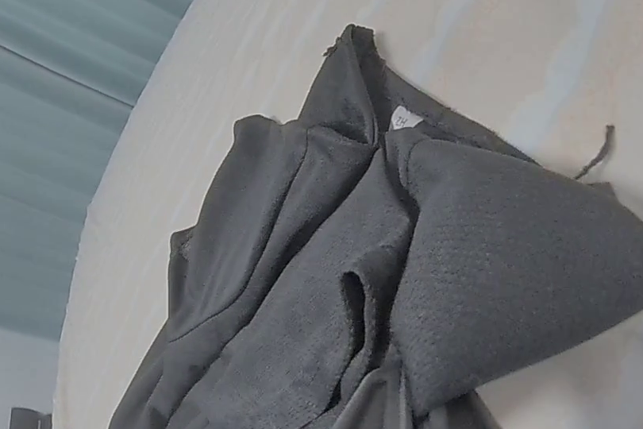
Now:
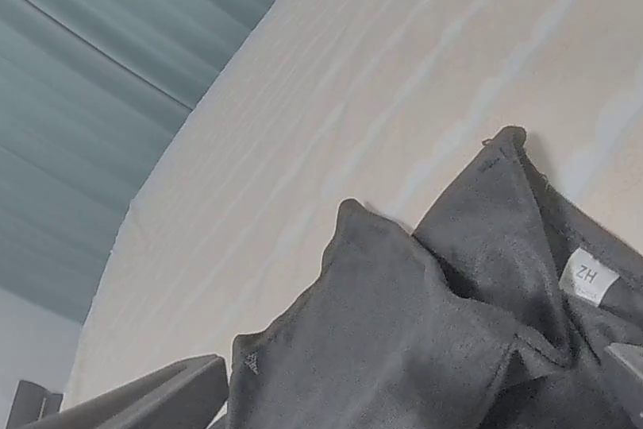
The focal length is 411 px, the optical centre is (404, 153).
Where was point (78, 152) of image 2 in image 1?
[29, 169]
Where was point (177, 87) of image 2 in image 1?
[121, 89]
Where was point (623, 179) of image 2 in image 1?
[450, 59]
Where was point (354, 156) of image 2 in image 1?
[266, 100]
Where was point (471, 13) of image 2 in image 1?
out of view
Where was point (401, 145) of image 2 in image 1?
[299, 80]
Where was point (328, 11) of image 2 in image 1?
out of view
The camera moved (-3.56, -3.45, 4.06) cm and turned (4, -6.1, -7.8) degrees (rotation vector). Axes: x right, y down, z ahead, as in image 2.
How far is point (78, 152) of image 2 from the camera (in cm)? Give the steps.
Match in image 1: (29, 169)
Lens distortion: too large to triangulate
Depth ≈ 150.3 cm
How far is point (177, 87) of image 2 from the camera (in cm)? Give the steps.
Match in image 1: (121, 89)
Lens distortion: too large to triangulate
Depth ≈ 152.3 cm
